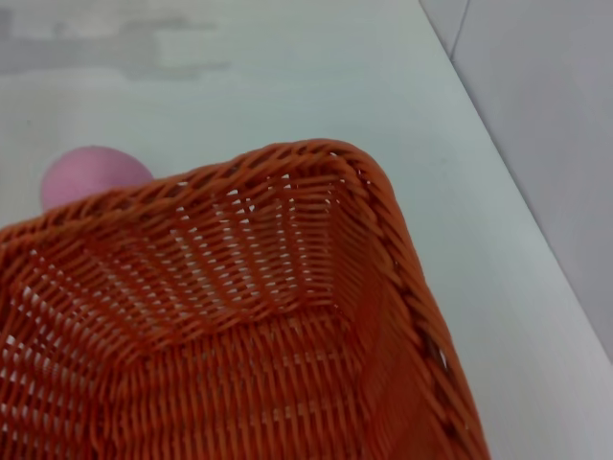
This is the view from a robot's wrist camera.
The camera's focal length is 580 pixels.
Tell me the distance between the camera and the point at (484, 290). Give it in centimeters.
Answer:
37.4 centimetres.
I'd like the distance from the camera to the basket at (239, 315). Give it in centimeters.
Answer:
34.6 centimetres.
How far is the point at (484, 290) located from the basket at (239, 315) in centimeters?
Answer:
15.6 centimetres.
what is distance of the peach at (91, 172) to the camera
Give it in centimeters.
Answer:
34.6 centimetres.
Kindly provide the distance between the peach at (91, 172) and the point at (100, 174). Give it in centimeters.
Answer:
0.5 centimetres.
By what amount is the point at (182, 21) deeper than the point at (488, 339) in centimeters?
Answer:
18.2 centimetres.
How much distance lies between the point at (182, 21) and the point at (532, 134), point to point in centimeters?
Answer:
32.4 centimetres.
